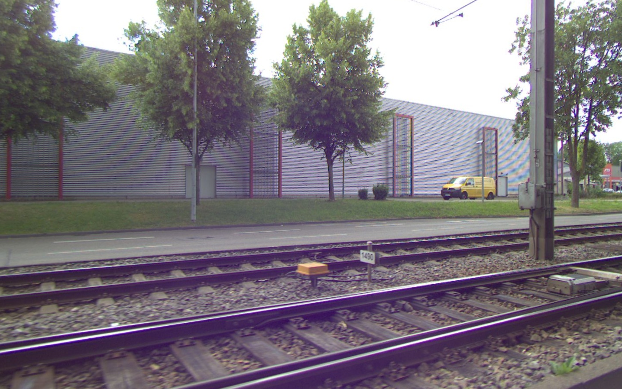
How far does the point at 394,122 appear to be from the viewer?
134 feet

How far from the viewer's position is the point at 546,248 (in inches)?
358

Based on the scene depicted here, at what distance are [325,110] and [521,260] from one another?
62.1 feet

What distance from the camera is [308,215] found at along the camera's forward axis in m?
22.0

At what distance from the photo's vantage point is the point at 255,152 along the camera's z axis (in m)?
32.1

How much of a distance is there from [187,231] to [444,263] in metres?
9.91

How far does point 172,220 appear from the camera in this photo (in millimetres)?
18444

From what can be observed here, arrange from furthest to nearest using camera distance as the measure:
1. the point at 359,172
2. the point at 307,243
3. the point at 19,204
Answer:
the point at 359,172 > the point at 19,204 > the point at 307,243

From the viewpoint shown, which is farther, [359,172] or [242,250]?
[359,172]

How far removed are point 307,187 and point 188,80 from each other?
57.2 ft

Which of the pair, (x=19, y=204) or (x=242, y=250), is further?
(x=19, y=204)

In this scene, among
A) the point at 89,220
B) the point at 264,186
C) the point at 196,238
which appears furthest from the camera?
the point at 264,186

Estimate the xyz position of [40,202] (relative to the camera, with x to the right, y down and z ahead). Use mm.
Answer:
(-12228, 366, 18819)

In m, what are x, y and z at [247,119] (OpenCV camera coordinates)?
(-3.78, -4.24, 24.81)

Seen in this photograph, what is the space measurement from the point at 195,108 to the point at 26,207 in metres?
8.26

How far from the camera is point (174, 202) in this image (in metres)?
21.6

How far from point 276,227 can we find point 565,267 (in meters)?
11.1

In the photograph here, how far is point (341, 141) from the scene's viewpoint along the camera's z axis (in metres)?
28.4

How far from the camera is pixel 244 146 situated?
31677 millimetres

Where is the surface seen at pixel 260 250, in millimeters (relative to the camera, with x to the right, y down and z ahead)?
(-989, 1045, 8380)

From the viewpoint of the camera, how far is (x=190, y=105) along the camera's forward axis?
62.5 ft

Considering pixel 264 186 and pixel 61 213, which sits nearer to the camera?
pixel 61 213

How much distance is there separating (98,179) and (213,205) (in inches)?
351
